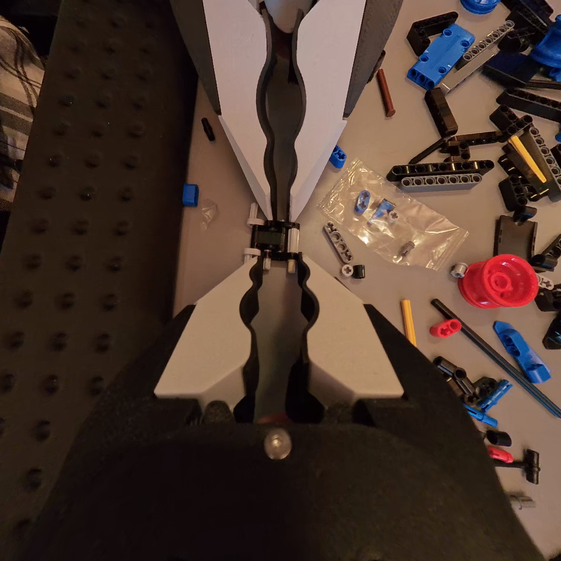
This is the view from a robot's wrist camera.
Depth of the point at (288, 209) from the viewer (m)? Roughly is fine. 0.15 m.
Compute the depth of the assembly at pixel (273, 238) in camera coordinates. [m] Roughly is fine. 0.15 m.
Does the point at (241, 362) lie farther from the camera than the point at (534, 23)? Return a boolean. False
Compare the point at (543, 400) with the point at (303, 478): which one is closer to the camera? The point at (303, 478).
